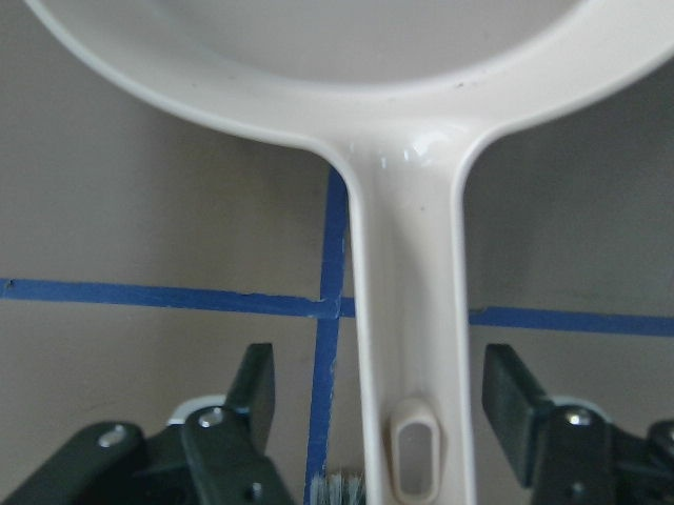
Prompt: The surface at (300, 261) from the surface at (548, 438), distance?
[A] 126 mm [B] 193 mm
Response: A

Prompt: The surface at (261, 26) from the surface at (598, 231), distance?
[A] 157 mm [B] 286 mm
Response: A

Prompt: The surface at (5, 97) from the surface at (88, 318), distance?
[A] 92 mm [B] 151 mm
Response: A

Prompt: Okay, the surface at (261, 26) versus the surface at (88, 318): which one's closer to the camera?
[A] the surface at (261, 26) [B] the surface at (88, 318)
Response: A

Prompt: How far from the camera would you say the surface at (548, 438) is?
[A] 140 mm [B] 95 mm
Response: B

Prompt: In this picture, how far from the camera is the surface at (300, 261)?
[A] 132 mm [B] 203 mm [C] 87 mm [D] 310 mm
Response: B

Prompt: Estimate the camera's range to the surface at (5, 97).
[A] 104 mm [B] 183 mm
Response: B

